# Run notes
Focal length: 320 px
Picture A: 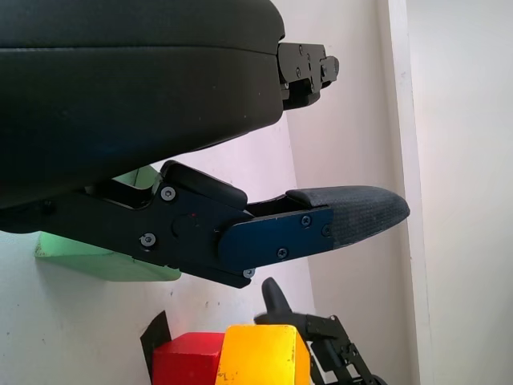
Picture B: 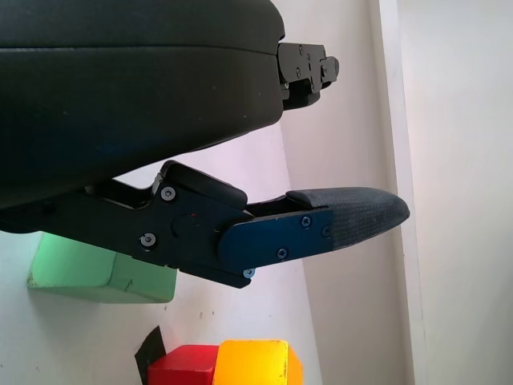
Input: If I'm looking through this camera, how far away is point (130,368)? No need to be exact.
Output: 0.18 m
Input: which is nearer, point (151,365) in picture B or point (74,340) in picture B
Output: point (74,340) in picture B
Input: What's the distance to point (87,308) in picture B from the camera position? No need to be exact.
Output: 0.16 m
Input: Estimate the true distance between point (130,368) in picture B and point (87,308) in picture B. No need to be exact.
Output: 0.05 m
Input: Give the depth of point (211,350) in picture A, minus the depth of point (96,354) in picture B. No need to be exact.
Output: 0.04 m
